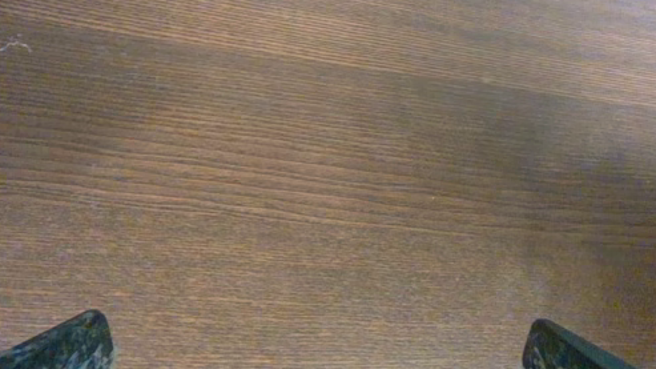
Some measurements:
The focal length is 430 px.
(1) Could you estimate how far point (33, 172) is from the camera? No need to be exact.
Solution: Approx. 23 cm.
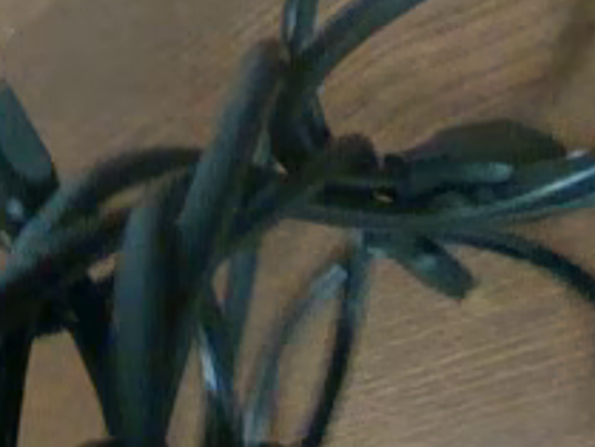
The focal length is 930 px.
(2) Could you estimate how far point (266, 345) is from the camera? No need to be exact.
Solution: Approx. 27 cm.
